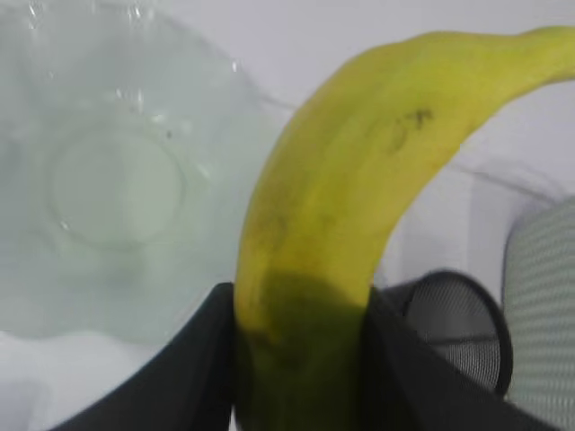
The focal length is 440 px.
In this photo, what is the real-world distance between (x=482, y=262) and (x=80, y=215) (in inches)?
13.21

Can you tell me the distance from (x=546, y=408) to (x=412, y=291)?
18.2 centimetres

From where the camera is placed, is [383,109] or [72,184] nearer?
[383,109]

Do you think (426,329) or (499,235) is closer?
(426,329)

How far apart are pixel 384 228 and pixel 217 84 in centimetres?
26.4

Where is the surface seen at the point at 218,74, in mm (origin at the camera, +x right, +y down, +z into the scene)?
(-51, -93, 324)

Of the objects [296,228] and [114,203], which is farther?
[114,203]

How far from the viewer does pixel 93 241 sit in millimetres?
291

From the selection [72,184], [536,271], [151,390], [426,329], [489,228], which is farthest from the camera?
[489,228]

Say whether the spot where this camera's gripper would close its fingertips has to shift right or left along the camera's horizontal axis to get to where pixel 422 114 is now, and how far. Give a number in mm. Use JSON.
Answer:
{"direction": "right", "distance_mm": 24}

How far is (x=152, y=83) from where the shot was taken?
331mm

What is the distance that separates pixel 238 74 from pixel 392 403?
28.5 centimetres

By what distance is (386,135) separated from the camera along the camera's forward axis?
86 mm

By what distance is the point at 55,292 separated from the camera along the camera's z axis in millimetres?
276

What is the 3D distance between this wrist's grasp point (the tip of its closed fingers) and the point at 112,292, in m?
0.205

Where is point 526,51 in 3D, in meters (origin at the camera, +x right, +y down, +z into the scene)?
(0.051, -0.032, 0.095)

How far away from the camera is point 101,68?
31.0 centimetres

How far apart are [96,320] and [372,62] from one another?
25.4 centimetres

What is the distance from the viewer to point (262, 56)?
15.31 inches

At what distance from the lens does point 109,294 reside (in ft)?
0.941

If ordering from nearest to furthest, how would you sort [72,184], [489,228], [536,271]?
[72,184] < [536,271] < [489,228]

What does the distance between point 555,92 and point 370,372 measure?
0.544 meters

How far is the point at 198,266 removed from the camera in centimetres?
31.1

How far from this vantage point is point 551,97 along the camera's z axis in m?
0.520

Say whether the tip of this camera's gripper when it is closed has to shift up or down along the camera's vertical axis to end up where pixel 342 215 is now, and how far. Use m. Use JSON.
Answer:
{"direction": "up", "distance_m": 0.029}

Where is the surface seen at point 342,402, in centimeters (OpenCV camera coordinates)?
(1.2, 4.3, 9.5)

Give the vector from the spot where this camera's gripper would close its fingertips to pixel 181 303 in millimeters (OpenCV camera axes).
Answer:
(-75, 37, 180)
